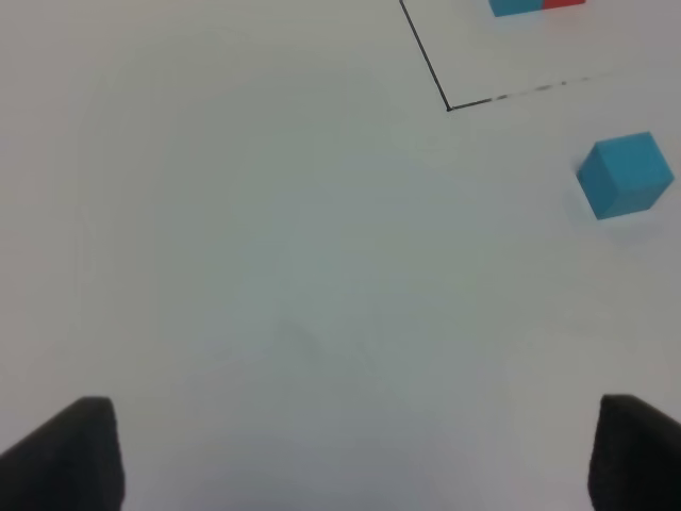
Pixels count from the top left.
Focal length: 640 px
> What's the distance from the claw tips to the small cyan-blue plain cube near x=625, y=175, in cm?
34.7
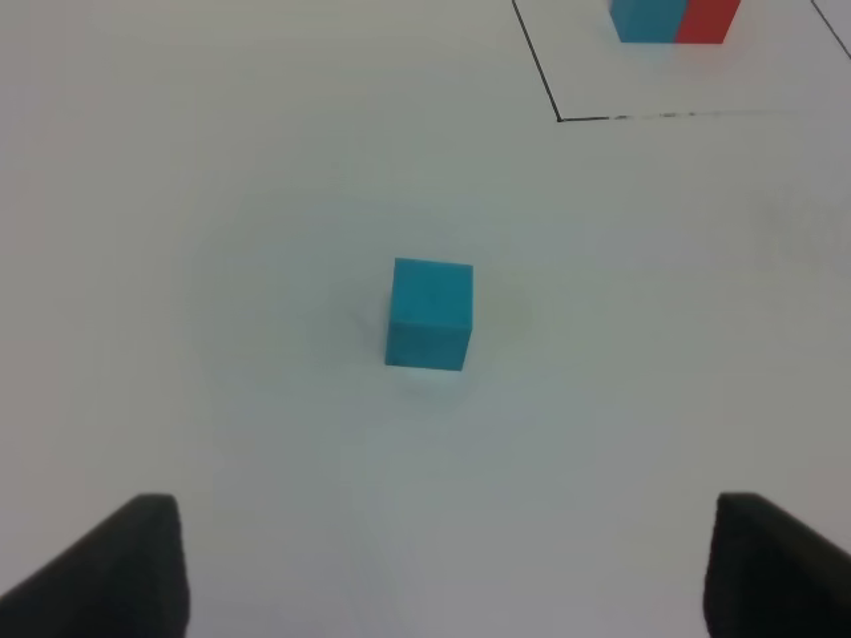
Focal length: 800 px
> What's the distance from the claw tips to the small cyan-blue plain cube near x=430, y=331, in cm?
24.2
